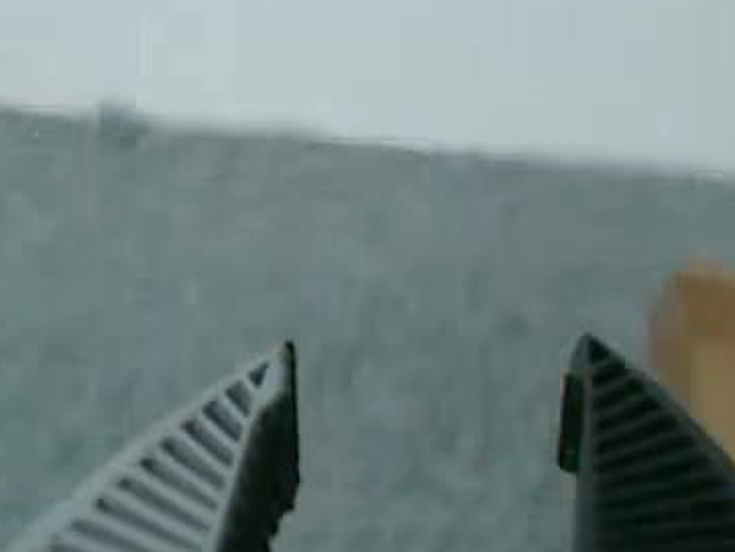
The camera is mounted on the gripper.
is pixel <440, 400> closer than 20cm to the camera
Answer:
nope
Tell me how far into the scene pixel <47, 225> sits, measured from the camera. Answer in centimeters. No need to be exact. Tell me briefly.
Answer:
From the viewpoint of this photo, pixel <47, 225> is 44cm away.
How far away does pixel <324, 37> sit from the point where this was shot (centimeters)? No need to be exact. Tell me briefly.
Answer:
Measured from the camera, pixel <324, 37> is 57cm away.
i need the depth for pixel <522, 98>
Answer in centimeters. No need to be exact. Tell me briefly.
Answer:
Pixel <522, 98> appears at a camera distance of 58cm.
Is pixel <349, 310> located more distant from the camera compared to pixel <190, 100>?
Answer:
nope
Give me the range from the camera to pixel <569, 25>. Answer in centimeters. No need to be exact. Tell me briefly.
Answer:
In camera coordinates, pixel <569, 25> has a depth of 55cm.
